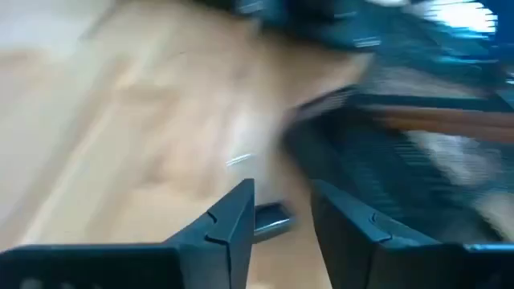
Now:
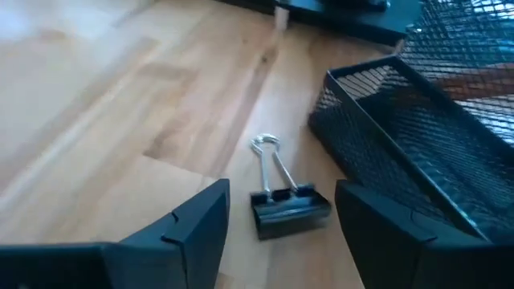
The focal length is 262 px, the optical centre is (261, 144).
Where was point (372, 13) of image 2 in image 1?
[337, 23]
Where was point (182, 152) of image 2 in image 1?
[175, 179]
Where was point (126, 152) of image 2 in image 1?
[125, 183]
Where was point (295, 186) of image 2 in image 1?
[270, 202]
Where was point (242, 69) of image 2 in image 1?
[220, 86]
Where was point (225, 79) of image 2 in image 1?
[204, 99]
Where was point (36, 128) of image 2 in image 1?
[36, 165]
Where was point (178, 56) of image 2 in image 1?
[157, 75]
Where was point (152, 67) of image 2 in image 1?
[133, 89]
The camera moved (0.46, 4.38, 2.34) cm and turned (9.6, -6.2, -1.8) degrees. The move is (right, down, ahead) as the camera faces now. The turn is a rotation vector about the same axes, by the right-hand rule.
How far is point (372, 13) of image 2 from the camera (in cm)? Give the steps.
Same point in image 1: (337, 23)
Lens distortion: small
With the camera's turn undone = (337, 23) rotated by (-9.6, 6.2, 1.8) degrees = (366, 72)
Disparity in y = 72 - 13 = 59 px
Pixels from centre = 72 - 144 = -72 px
Depth = (focal length × move down - pixels from centre × move ahead) / disparity = (262 × 4.38 - (-72) × 2.34) / 59 = (1147.56 - (-168.48)) / 59 = 1316.04 / 59 = 22.3 cm
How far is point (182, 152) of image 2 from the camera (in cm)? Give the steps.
Same point in image 1: (175, 179)
Lens distortion: small
With the camera's turn undone = (175, 179) rotated by (-9.6, 6.2, 1.8) degrees = (201, 221)
Disparity in y = 221 - 152 = 69 px
Pixels from centre = 221 - 144 = 77 px
Depth = (focal length × move down - pixels from centre × move ahead) / disparity = (262 × 4.38 - 77 × 2.34) / 69 = (1147.56 - 180.18) / 69 = 967.38 / 69 = 14.0 cm
